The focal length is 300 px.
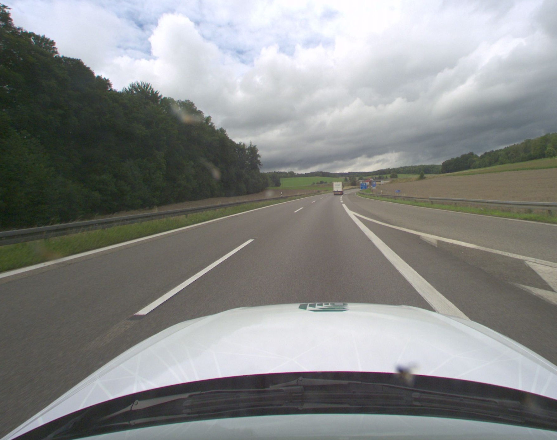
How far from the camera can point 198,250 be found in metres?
8.20

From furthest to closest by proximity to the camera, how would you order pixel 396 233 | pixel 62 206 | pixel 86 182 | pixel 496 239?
pixel 86 182 → pixel 62 206 → pixel 396 233 → pixel 496 239

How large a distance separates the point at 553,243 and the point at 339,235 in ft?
19.3

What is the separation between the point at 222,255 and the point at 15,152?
53991 millimetres

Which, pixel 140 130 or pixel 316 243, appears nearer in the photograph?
pixel 316 243

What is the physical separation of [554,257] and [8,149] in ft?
201

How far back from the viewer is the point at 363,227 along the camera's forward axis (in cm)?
1181

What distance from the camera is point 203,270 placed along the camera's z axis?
6.13m

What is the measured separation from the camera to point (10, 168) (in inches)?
1768

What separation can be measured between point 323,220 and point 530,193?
34.5 m

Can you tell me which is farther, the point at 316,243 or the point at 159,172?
the point at 159,172

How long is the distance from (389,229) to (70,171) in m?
62.5

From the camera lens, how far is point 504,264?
17.8 feet

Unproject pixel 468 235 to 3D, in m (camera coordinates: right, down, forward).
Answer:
(6.12, 0.50, 8.99)

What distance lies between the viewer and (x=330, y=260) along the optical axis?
256 inches

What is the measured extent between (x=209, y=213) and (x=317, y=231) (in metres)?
8.71

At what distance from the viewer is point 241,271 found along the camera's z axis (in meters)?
5.93

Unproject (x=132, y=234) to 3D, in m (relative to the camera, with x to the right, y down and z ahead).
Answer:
(-4.82, 0.42, 11.06)

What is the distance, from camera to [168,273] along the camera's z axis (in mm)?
6122

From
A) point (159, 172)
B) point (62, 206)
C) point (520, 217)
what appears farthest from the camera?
point (159, 172)

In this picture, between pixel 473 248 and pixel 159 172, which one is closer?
pixel 473 248

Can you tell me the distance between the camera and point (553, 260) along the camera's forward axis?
5.38 m

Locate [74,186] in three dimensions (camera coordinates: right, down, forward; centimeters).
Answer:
(-3153, -548, 5213)
